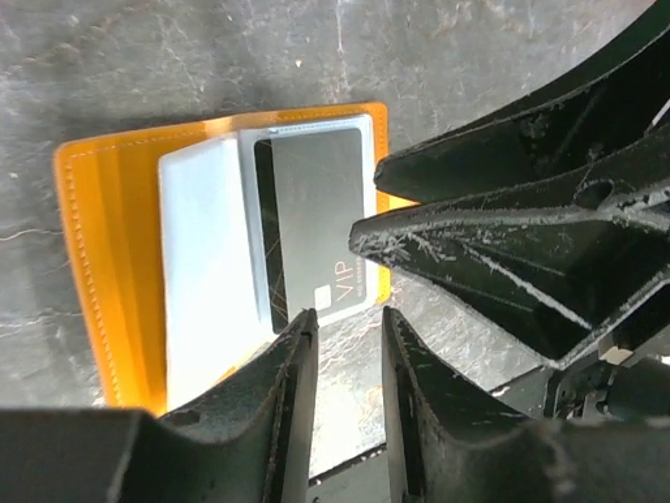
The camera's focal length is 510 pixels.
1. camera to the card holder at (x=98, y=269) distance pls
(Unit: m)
0.19
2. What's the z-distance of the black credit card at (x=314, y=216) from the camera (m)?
0.22
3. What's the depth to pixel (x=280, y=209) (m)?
0.21
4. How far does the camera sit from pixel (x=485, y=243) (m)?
0.15
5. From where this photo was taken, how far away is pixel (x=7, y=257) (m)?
0.18
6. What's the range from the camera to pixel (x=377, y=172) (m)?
0.19
